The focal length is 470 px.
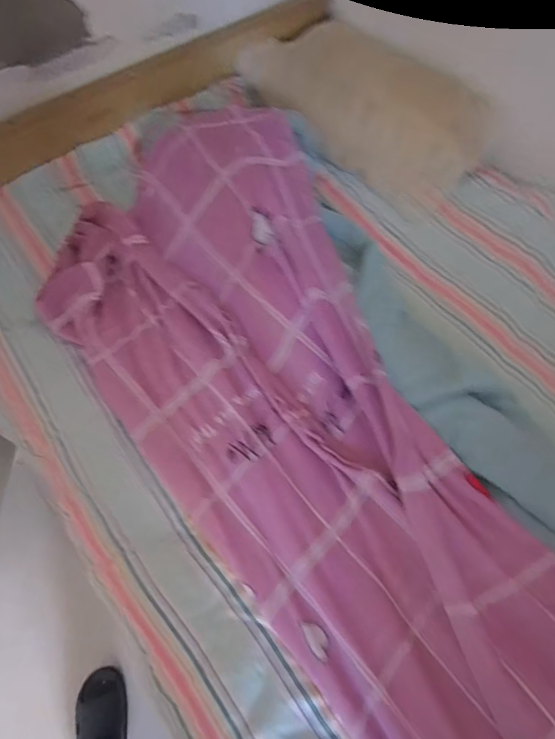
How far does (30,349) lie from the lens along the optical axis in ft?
3.265

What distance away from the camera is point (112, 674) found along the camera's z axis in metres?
1.163

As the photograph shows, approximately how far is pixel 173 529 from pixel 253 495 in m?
0.157

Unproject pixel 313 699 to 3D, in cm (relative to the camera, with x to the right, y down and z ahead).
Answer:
(5.6, 51.4, 72.6)

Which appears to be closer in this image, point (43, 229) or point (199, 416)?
point (199, 416)

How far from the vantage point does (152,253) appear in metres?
1.080

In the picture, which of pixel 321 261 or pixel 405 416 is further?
pixel 321 261

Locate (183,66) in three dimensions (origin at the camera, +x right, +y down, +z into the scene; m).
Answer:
(-0.267, -0.865, 1.333)

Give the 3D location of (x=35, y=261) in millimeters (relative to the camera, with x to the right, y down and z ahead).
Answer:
(-551, -247, 1063)

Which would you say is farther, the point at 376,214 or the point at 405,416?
the point at 376,214

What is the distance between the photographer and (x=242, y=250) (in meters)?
1.019

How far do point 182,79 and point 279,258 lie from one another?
754 mm

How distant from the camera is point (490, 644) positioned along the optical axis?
2.264 feet

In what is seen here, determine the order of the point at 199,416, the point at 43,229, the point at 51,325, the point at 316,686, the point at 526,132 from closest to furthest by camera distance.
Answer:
the point at 316,686, the point at 199,416, the point at 51,325, the point at 43,229, the point at 526,132

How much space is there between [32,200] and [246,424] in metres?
0.801

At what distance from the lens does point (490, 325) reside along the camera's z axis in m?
1.028

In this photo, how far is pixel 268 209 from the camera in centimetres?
105.0

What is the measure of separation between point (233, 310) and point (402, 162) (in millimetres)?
583

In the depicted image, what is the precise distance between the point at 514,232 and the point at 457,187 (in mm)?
194

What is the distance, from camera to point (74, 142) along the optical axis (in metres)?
1.268

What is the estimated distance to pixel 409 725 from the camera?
683mm

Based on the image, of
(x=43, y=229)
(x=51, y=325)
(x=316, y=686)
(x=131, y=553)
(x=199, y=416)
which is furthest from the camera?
(x=43, y=229)

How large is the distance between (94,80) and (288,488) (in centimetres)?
113.5
